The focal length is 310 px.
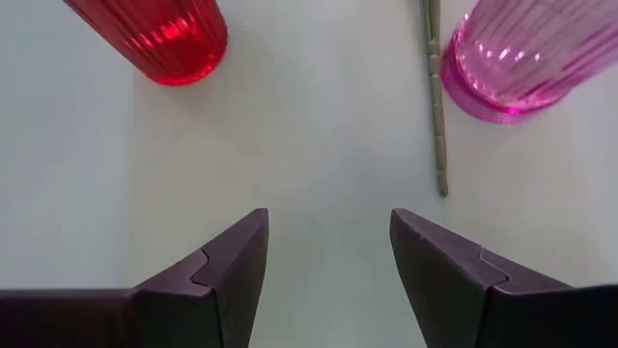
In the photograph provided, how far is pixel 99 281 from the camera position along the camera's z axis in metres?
0.165

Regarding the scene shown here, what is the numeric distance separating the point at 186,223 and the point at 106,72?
0.359 ft

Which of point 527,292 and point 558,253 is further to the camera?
point 558,253

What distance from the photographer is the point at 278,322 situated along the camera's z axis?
0.514ft

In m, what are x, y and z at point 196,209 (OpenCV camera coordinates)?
(-0.061, 0.020, 0.171)

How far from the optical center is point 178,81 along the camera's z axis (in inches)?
7.14

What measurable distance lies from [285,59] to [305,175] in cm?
7.2

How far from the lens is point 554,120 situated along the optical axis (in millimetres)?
172

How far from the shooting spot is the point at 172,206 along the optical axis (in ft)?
0.565

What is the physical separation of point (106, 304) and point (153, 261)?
0.490ft

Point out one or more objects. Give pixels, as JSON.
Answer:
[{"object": "ribbed pink glass vase", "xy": [522, 58]}]

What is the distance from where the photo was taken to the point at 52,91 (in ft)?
0.625

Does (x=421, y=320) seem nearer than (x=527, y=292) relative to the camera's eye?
No

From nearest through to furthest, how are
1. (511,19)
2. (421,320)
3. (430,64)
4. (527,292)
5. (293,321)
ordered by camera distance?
(527,292) → (421,320) → (511,19) → (293,321) → (430,64)

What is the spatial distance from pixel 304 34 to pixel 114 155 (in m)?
0.133

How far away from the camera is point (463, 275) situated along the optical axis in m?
0.065

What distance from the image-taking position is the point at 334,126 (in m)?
0.178

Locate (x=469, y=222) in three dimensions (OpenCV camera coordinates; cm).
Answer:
(8.5, 2.6, 16.3)
